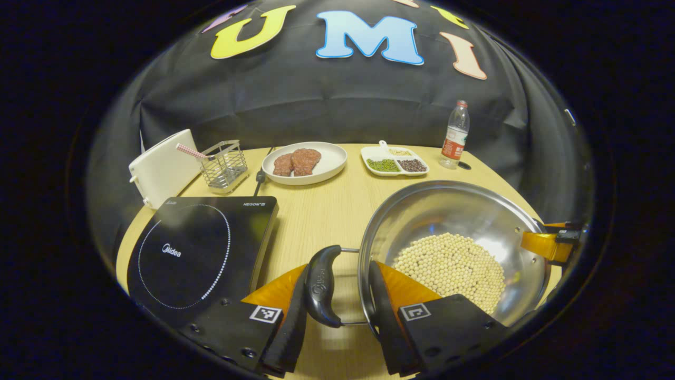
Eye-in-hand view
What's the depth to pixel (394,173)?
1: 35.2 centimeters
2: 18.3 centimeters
1: 35.2 centimeters
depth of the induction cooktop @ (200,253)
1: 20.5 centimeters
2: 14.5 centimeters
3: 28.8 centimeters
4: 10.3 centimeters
2: 14.5 centimeters
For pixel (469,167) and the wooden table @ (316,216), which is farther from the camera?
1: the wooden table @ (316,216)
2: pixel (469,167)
2: pixel (469,167)
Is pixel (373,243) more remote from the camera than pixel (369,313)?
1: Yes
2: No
1: Yes
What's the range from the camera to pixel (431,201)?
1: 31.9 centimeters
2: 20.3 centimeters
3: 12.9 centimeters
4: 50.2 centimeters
2: 20.3 centimeters
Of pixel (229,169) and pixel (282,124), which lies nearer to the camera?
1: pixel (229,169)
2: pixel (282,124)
1: pixel (229,169)
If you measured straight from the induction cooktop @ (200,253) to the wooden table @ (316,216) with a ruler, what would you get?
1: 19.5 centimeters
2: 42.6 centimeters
1: 19.5 centimeters
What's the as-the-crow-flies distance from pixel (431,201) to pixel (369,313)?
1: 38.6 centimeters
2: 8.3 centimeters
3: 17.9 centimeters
3: 17.9 centimeters
